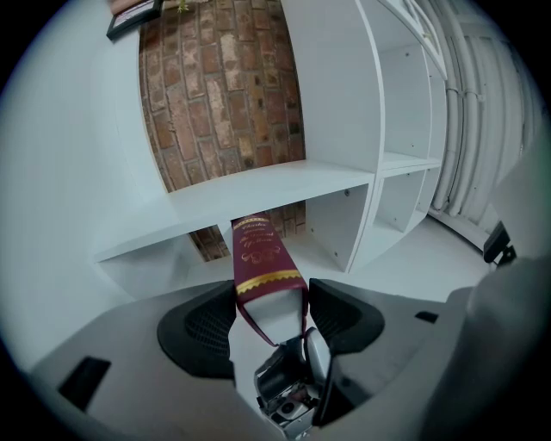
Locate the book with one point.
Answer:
[263, 268]

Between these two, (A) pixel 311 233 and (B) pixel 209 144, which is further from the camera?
(A) pixel 311 233

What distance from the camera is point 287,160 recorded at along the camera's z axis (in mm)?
367

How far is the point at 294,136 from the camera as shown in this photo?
33.8 centimetres

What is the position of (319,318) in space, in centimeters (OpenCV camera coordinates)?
(3.0, 6.8, 7.3)

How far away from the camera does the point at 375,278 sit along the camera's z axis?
27.7 centimetres

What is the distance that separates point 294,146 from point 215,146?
0.726 feet

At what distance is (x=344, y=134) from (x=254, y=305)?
0.275 m

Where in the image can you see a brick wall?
[224,96]

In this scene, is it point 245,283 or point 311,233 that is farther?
point 311,233

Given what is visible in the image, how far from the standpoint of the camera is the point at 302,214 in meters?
0.516

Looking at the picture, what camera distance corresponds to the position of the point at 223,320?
0.216 ft

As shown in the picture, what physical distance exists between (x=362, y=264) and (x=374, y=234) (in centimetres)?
14.6

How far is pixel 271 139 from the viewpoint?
0.325 m

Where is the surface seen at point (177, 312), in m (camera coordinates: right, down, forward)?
(-0.041, 0.039, 0.040)

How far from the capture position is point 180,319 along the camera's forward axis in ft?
0.118

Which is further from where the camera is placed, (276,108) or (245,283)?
(276,108)

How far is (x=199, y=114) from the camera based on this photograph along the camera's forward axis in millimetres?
240

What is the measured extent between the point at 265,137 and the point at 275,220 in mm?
295
